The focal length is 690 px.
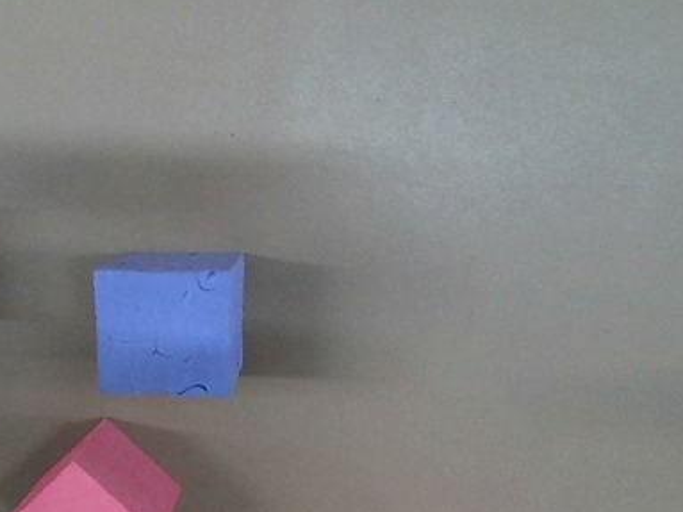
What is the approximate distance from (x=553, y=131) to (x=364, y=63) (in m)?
0.100

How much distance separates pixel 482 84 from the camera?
35.5 cm

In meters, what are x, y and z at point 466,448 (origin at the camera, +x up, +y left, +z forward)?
(-0.106, -0.068, 0.382)

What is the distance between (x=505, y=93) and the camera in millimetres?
357

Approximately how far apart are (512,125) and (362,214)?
0.280 ft

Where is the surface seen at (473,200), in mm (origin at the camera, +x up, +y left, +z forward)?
(27, -66, 363)

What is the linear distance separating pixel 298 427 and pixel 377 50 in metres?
0.200

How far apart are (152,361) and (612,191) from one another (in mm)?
243

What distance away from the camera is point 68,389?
14.30 inches

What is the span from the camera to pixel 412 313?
1.212 ft

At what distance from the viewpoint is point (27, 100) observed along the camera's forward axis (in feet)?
1.119

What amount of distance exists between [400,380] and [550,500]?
0.110 metres

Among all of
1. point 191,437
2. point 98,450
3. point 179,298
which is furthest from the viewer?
point 191,437

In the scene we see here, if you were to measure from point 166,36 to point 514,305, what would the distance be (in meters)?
0.224

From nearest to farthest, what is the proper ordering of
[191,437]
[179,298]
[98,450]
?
1. [179,298]
2. [98,450]
3. [191,437]

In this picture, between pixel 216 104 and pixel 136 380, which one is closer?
pixel 136 380

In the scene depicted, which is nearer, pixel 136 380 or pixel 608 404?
pixel 136 380

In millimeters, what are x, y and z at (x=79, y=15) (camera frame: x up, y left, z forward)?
(119, 130, 337)

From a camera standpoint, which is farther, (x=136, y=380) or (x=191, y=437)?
(x=191, y=437)

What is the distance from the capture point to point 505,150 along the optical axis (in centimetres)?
36.1

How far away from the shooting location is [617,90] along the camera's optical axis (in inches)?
14.17

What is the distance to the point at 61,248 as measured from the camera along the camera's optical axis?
1.157 ft

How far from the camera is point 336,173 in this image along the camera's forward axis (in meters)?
0.357
